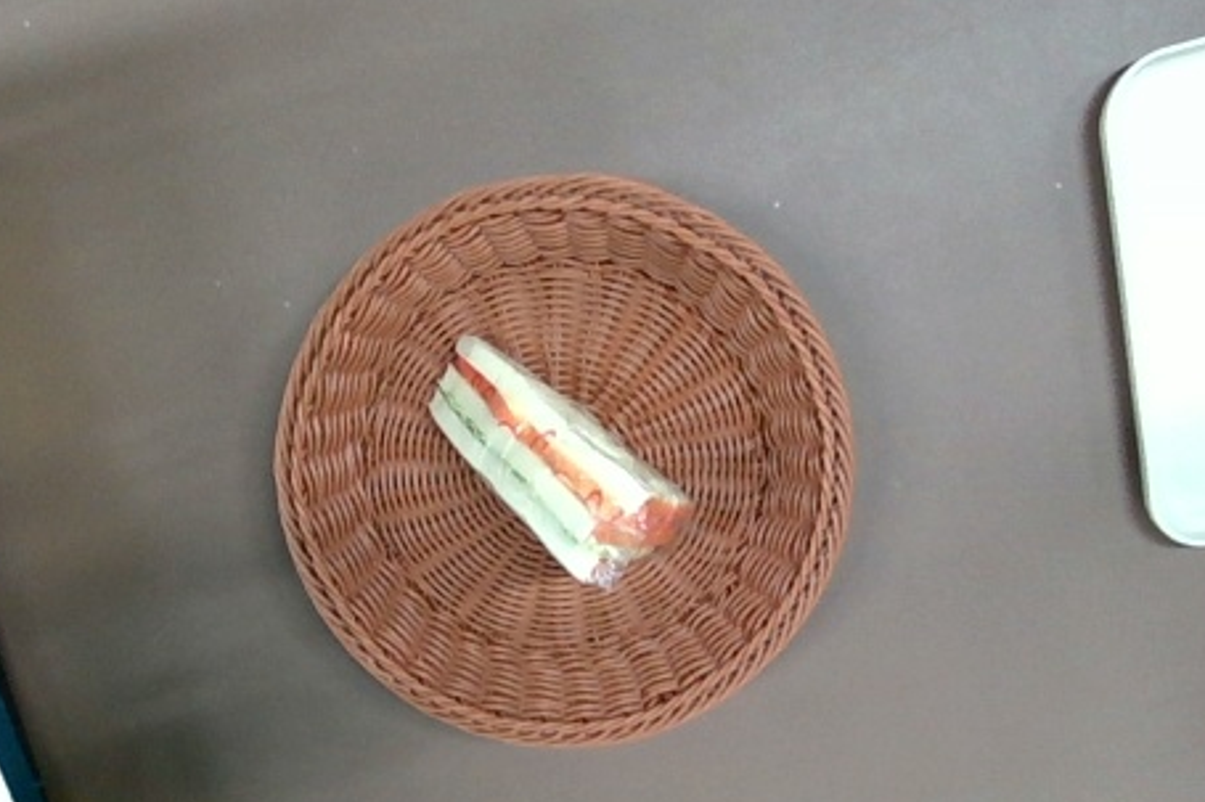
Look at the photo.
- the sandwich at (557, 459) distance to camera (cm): 47.3
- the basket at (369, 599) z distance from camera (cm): 55.8
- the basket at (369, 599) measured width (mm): 294
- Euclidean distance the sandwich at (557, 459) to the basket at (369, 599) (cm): 15.0
